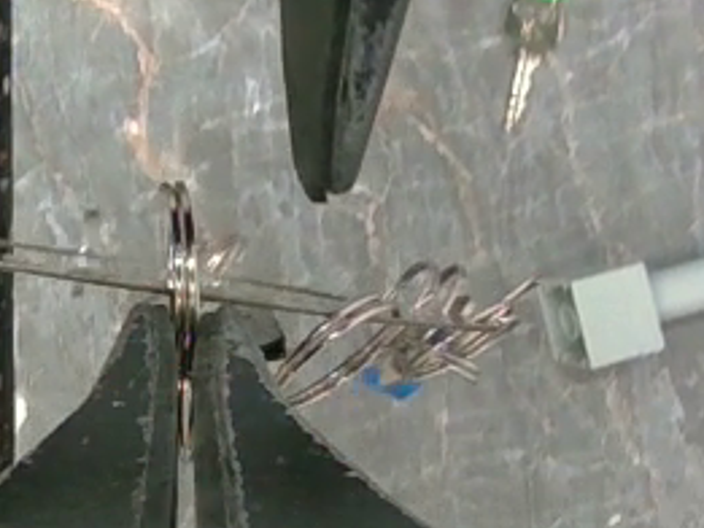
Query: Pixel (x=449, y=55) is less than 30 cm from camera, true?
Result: No.
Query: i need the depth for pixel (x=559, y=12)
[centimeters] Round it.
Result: 46 cm.
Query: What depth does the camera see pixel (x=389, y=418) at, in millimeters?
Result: 441 mm.
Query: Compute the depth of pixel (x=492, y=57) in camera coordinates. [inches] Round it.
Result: 18 in.
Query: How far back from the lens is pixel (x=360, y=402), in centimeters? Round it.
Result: 44 cm.
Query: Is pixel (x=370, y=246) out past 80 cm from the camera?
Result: No.
